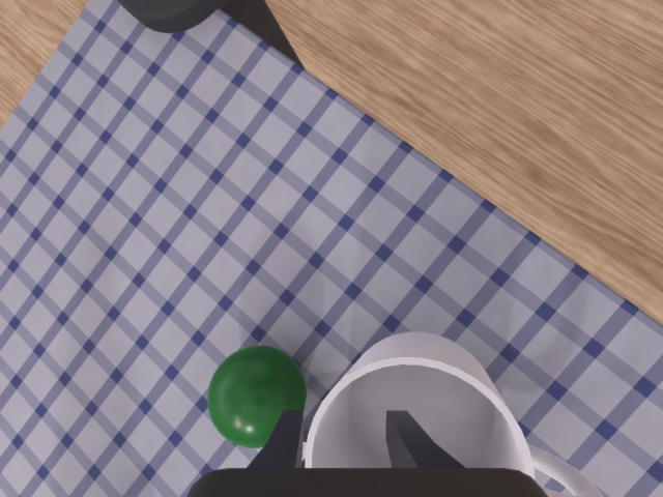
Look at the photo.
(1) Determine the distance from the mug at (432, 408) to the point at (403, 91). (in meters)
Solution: I'd say 1.076m.
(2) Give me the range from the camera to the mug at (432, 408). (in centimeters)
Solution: 25.0cm.
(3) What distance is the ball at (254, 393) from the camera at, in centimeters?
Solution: That's 22.2cm.
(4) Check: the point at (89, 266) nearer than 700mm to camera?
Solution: yes
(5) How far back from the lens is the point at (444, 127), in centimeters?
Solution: That's 114.5cm.
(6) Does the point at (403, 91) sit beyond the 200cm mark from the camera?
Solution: no
